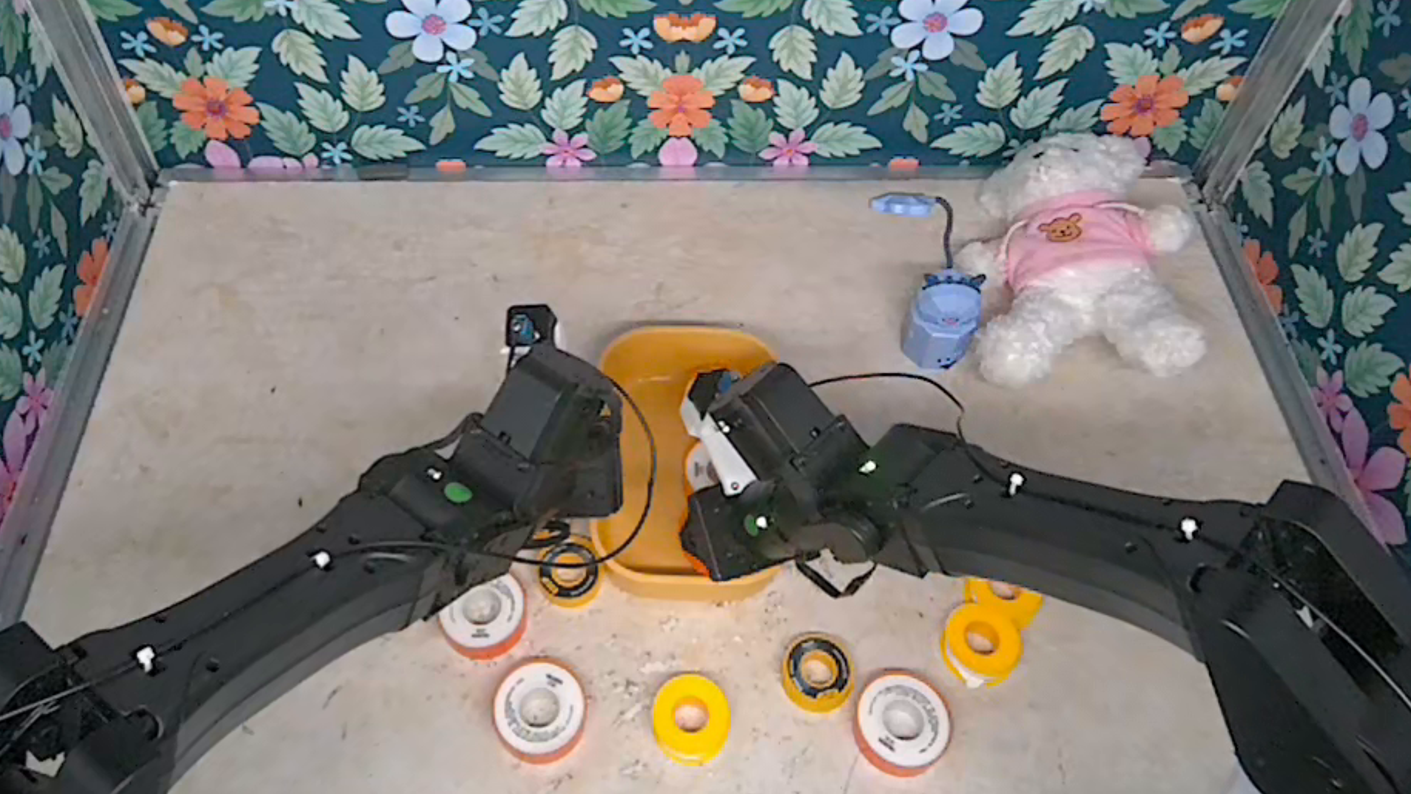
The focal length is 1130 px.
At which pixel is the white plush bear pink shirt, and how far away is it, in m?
(1072, 247), 1.051 m
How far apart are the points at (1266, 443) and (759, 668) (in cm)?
52.2
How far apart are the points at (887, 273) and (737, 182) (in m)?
0.192
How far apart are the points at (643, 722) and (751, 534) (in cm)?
18.7
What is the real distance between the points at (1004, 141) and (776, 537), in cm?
65.6
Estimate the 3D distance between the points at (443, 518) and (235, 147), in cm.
76.9
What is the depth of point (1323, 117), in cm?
108.9
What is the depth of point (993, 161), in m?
1.241
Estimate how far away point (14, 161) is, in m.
1.045
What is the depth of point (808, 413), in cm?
71.1
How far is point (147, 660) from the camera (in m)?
0.468
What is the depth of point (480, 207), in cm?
120.2
